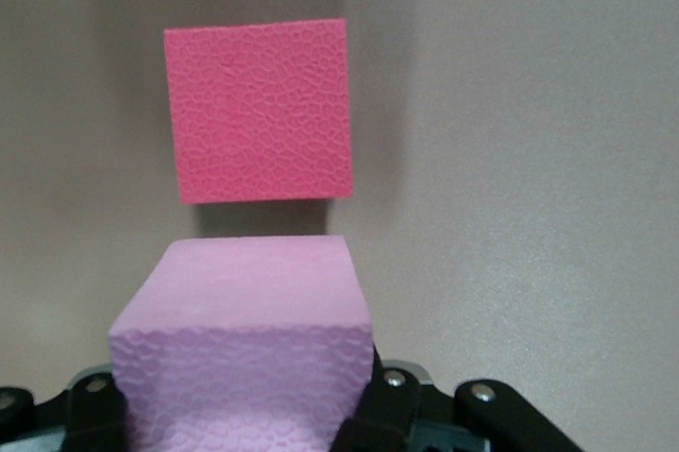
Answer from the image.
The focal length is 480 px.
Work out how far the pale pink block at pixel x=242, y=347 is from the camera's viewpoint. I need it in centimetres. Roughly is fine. About 11 cm.
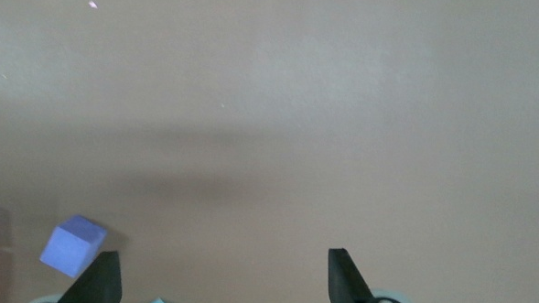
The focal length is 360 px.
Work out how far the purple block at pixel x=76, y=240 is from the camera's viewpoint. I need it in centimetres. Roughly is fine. About 52 cm.
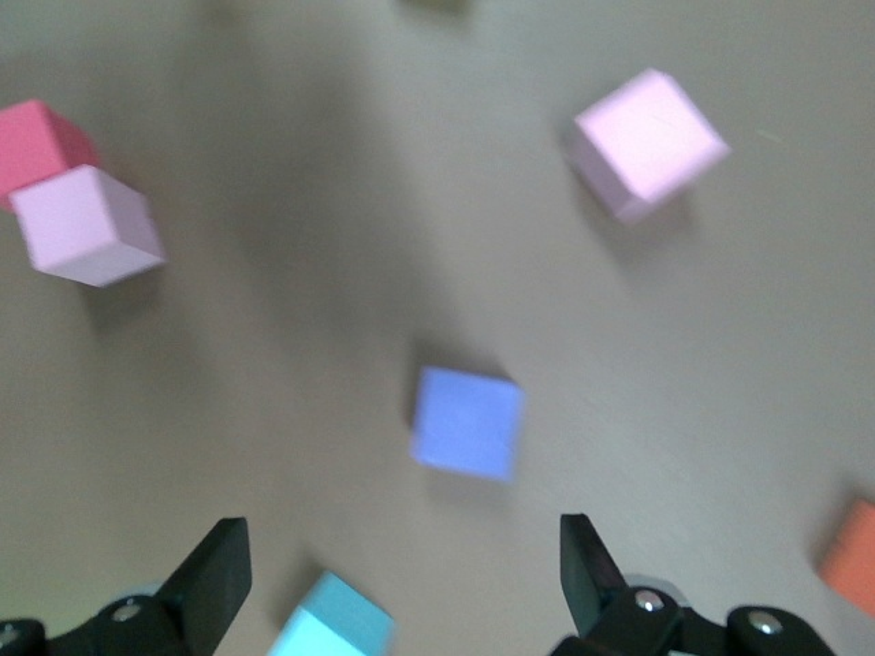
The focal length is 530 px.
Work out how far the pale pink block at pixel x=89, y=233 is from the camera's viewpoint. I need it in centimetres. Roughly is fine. About 37 cm.
